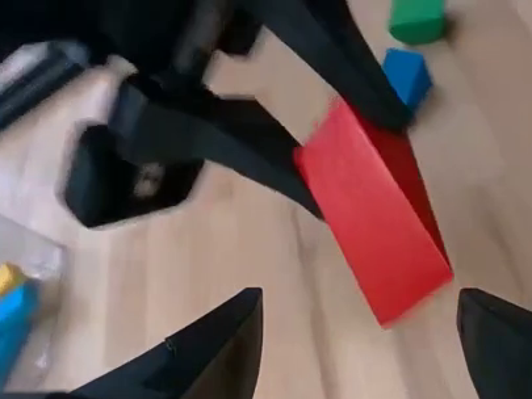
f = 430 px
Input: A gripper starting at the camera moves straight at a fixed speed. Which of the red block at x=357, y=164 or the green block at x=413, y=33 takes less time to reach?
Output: the red block
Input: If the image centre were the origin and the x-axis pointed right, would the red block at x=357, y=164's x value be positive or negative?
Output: positive
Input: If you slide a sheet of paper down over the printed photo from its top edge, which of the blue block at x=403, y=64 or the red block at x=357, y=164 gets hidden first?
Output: the blue block
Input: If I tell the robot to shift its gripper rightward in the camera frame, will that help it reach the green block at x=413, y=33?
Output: yes
